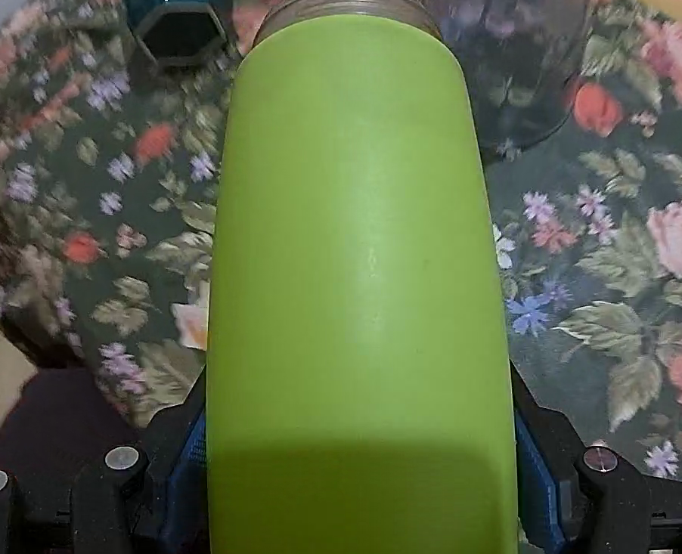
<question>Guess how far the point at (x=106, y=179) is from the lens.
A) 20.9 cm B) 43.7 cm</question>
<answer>A</answer>
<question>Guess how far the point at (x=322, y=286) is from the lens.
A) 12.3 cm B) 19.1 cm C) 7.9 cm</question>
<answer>C</answer>
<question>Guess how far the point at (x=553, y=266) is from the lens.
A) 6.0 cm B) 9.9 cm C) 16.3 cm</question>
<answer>C</answer>
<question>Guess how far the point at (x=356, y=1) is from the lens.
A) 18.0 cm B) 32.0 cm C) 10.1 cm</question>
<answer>C</answer>
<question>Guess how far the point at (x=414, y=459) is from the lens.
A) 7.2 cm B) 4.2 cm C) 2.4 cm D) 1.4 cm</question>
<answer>A</answer>
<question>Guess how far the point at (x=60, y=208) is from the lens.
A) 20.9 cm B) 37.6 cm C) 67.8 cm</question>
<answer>A</answer>
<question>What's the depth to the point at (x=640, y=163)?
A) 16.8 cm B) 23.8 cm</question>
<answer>A</answer>
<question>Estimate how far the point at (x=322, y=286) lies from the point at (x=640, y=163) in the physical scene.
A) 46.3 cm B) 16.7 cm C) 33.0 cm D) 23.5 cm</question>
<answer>B</answer>
